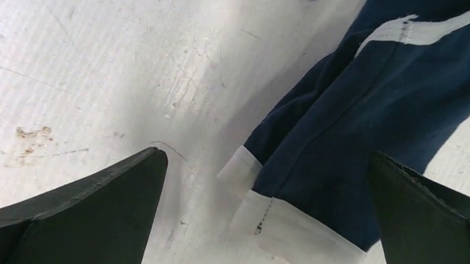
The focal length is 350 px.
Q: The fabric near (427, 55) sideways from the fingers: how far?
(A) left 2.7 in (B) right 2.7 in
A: (B) right 2.7 in
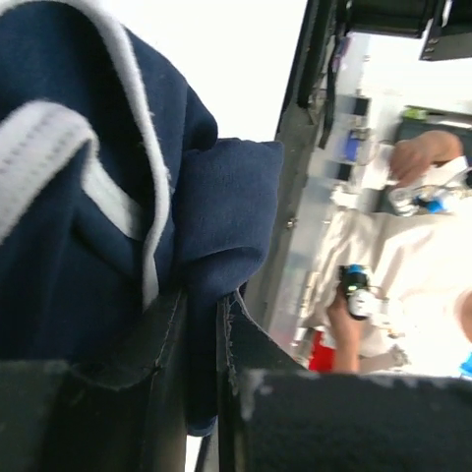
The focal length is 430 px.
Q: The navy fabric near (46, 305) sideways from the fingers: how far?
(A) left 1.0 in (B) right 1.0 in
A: (A) left 1.0 in
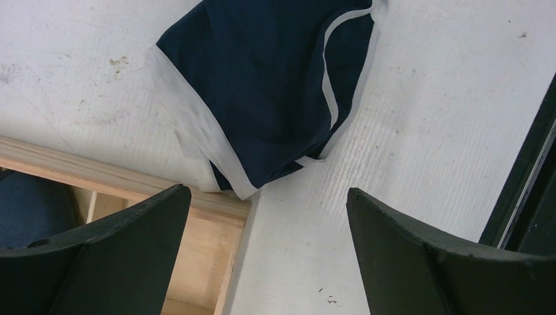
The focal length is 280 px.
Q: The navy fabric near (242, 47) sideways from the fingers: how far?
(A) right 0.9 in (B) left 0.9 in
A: (B) left 0.9 in
